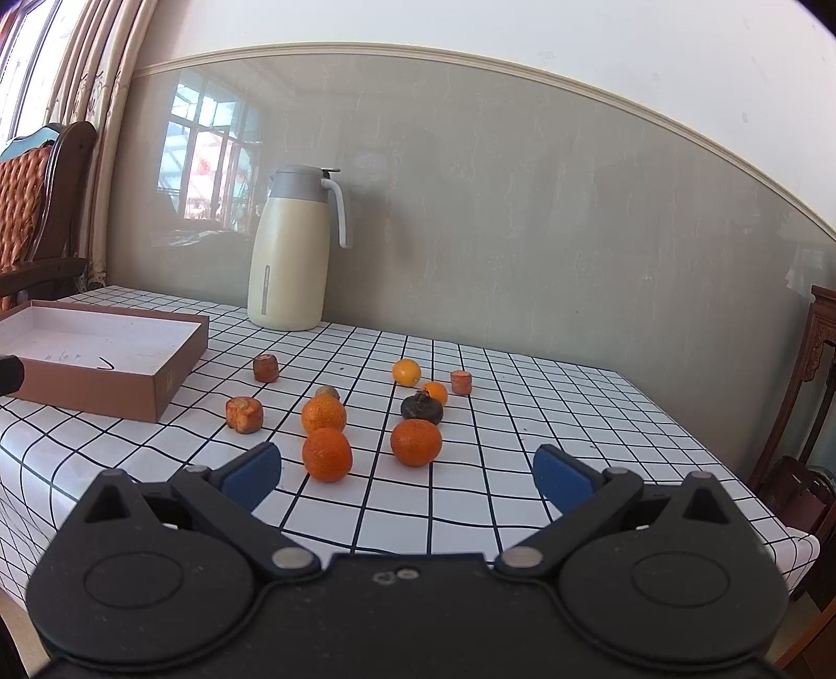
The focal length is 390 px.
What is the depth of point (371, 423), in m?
0.381
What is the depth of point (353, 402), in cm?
41.7
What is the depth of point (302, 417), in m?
0.327
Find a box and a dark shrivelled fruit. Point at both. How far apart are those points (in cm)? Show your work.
Box: pixel (99, 356), depth ≈ 37.6 cm
Dark shrivelled fruit: pixel (422, 409), depth ≈ 38.2 cm
Offset across the image ≈ 40.6 cm
Depth offset = 38.2 − 37.6 = 0.6 cm
Distance = √(offset across the image² + depth offset²) = √(40.6² + 0.6²) = 40.6 cm
